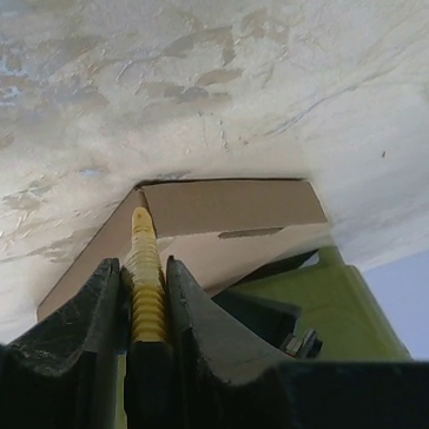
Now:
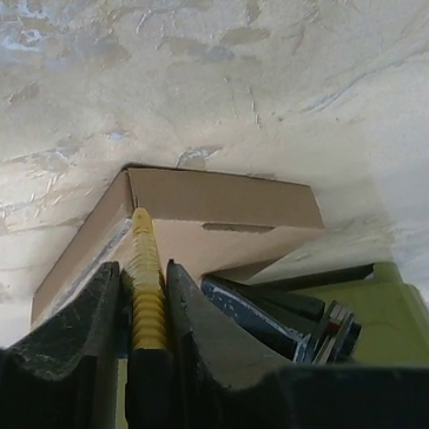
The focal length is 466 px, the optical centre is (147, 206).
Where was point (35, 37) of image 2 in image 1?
[13, 92]
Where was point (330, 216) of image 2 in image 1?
hidden
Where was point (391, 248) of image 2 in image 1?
[334, 234]
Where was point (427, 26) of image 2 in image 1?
[379, 57]
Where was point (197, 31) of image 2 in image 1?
[174, 75]
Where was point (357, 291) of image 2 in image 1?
[306, 278]
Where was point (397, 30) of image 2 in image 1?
[354, 61]
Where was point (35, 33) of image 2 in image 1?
[13, 89]
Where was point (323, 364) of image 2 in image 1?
on the gripper
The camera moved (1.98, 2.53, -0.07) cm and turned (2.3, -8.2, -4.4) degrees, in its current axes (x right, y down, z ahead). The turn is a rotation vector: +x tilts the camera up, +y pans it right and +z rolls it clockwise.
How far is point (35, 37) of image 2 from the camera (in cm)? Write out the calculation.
Match in image 1: (13, 92)
Lens distortion: small
With the camera's turn undone = (13, 92) rotated by (-2.3, 8.2, 4.4) degrees = (92, 108)
Disparity in y = 108 - 37 = 71 px
Pixels from centre = 108 - 206 = -98 px
Depth = (focal length * move down - pixels from centre * move ahead) / disparity = (466 * 2.53 - (-98) * (-0.07)) / 71 = (1178.98 - 6.86) / 71 = 1172.12 / 71 = 16.5 cm
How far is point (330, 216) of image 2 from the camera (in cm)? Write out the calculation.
Match in image 1: hidden, so can't triangulate
Estimated depth ≈ 34.9 cm
